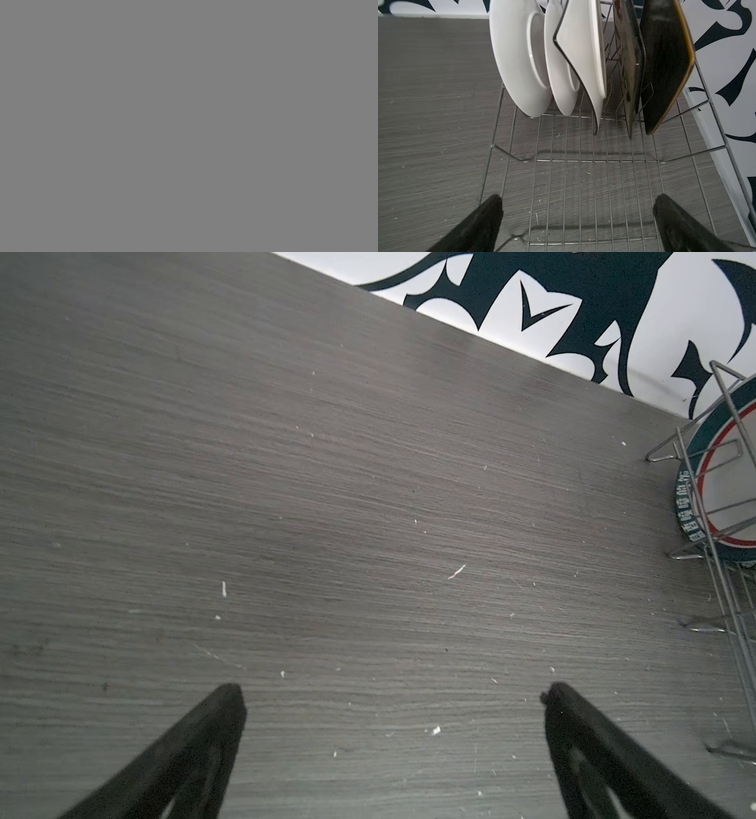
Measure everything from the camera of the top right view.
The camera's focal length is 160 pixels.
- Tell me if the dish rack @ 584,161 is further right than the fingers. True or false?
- true
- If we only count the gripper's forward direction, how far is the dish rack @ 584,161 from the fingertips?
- Around 17 centimeters forward.
